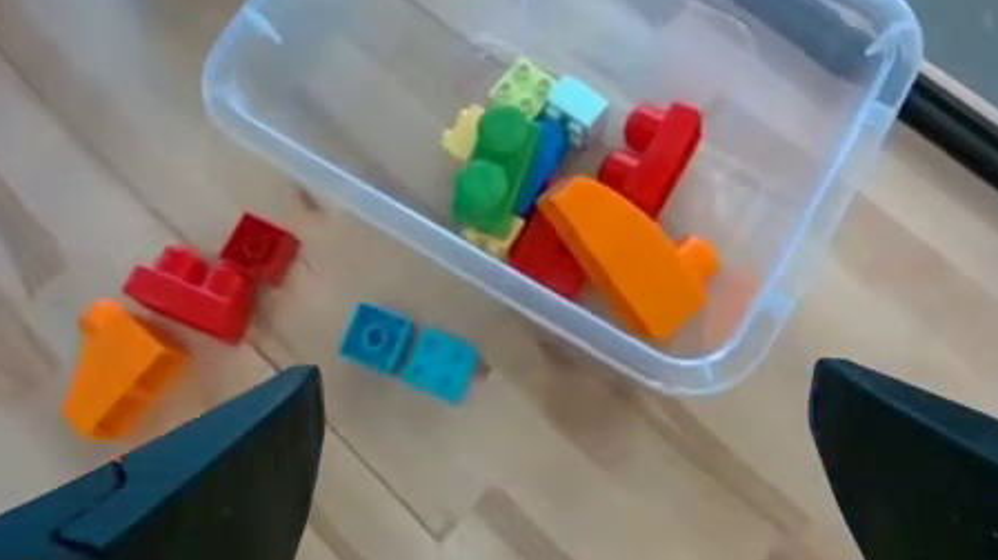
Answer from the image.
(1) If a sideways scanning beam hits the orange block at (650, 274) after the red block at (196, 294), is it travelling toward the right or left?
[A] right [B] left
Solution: A
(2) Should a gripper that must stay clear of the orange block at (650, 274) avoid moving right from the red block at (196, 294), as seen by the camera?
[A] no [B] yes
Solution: B
